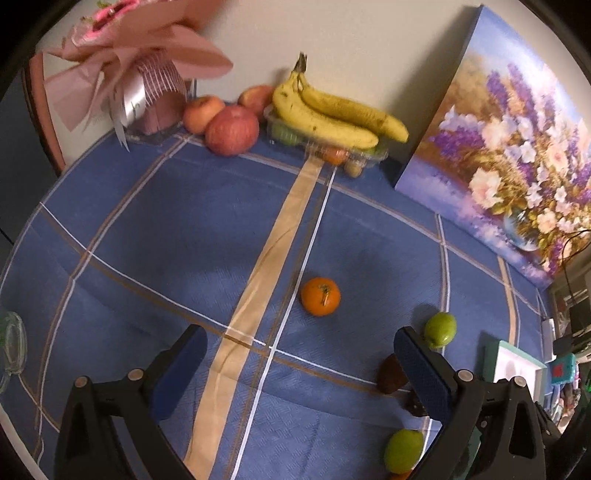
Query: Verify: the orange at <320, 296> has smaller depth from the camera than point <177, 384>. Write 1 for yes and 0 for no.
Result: 0
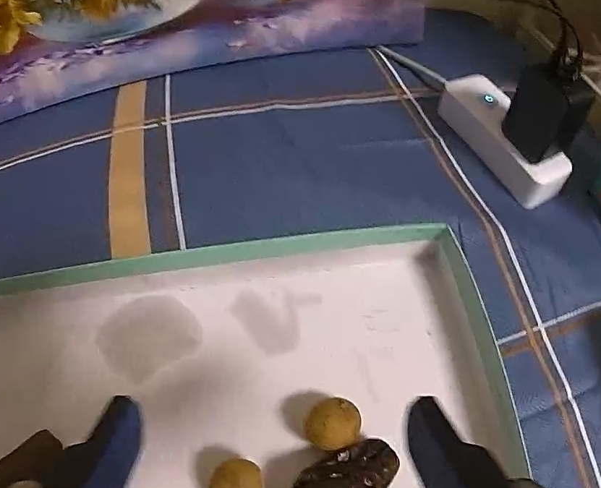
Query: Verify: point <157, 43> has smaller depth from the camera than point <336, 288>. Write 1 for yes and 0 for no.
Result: 0
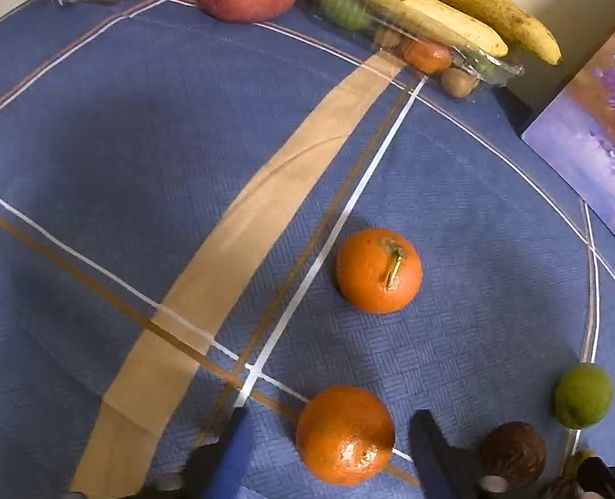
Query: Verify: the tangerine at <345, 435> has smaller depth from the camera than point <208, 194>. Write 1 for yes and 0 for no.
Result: 1
